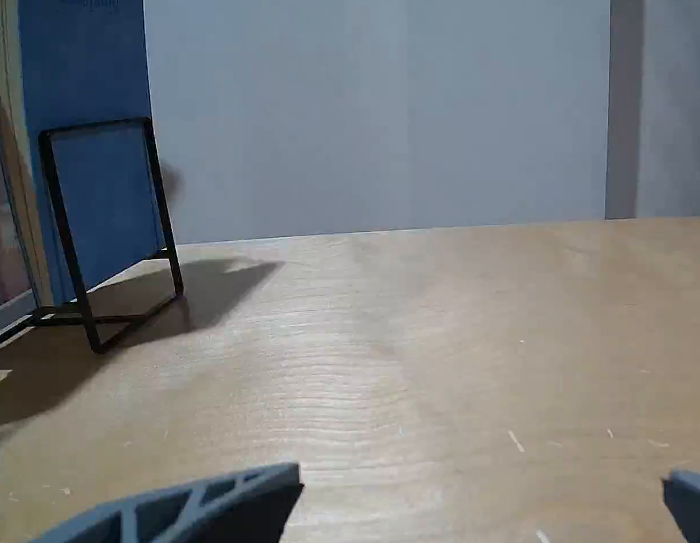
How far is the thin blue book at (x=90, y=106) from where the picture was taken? Looks like 0.376 m.
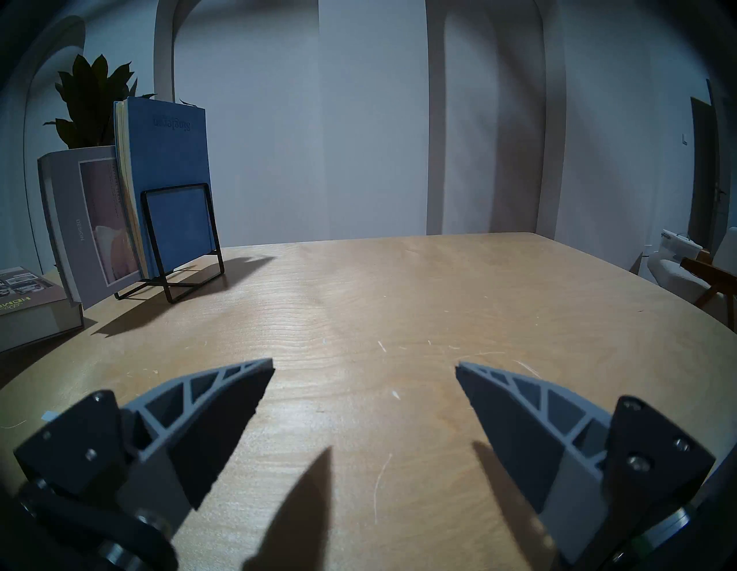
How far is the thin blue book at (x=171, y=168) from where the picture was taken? Looks like 0.322 m.
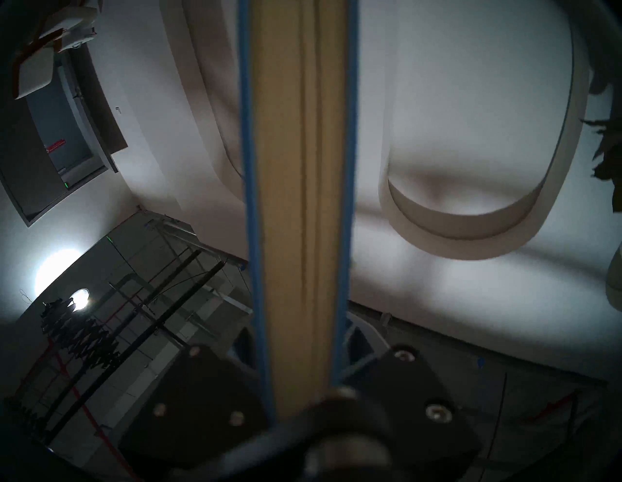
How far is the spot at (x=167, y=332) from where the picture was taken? Looks like 1.942 m.
